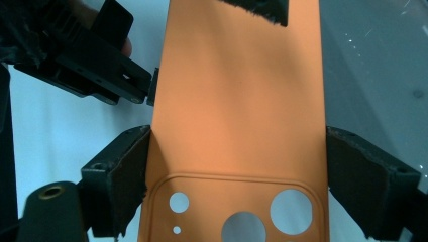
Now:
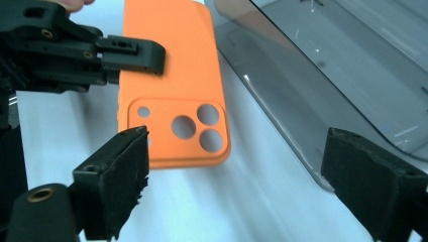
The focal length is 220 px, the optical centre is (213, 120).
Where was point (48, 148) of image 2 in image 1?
[43, 134]
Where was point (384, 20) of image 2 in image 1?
out of view
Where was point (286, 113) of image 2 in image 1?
hidden
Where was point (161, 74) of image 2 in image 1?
moved
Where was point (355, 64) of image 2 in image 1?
out of view
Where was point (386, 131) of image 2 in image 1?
out of view
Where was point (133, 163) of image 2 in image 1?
on the gripper
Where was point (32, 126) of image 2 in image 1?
[24, 97]
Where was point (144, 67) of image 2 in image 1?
moved
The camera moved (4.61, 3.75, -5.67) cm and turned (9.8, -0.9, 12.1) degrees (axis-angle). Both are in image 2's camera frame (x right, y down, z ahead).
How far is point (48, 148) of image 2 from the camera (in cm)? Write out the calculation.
In image 1: (43, 134)
Lens distortion: small
Corrected for the turn = (43, 134) rotated by (-9.8, 0.9, -12.1) degrees = (53, 208)
Shift in y = 208 - 148 = 60 px
Pixels from centre = 208 - 120 = 88 px
Depth = (focal length · move down - pixels from centre · move ahead) / shift = (220 · 3.75 - 88 · (-5.67)) / 60 = (825 - (-498.96)) / 60 = 1323.96 / 60 = 22.1 cm
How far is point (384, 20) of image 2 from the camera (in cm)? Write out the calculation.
In image 1: out of view, so can't triangulate
Depth by eye ≈ 24.4 cm
